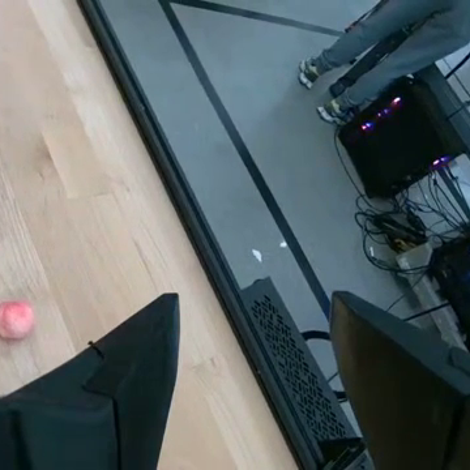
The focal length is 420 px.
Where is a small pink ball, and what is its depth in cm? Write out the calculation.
Position in the image: (12, 320)
Edge pixels: (13, 302), (13, 338)
Size in the image = 338 - 302 = 36 px
True size ≈ 2.7 cm
Distance from the camera = focal length · true size / size in the image = 420 · 2.7 / 36 = 31.5 cm
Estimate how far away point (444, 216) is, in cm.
230.6
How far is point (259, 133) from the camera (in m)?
2.094
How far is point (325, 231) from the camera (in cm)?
201.4
